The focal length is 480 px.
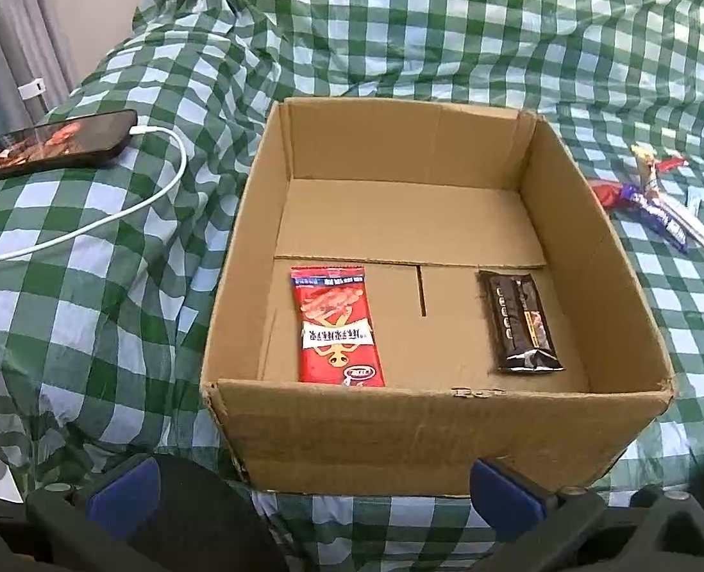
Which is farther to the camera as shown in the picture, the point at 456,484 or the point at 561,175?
the point at 561,175

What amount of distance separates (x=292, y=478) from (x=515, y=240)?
0.316m

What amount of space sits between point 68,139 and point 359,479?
1.202ft

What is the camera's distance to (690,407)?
0.352m

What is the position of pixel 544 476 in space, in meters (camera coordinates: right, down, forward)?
(0.139, 0.130, 0.297)

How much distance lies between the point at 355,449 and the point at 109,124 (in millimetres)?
336

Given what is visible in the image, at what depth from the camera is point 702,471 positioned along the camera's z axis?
1.026ft

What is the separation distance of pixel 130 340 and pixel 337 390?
18.2 centimetres

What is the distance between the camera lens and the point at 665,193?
1.875 feet

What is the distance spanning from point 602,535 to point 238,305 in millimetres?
269

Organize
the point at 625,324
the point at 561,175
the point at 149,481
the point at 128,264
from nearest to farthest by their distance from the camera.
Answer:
the point at 149,481, the point at 625,324, the point at 128,264, the point at 561,175

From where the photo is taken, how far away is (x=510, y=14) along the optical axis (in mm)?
638

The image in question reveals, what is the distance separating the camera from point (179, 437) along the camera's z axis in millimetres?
347

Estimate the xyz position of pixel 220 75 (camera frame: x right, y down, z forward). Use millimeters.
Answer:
(-164, -278, 563)

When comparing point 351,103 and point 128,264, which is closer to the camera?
point 128,264

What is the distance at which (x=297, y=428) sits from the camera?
256 mm

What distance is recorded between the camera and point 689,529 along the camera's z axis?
68 mm

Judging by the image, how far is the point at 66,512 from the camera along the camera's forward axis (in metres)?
0.071

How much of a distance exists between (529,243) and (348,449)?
29.8cm

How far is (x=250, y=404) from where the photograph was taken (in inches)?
9.48

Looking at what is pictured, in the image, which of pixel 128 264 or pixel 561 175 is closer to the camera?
pixel 128 264

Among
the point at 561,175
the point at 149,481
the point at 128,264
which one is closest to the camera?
the point at 149,481

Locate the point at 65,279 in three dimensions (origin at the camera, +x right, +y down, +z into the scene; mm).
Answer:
(-191, -9, 278)
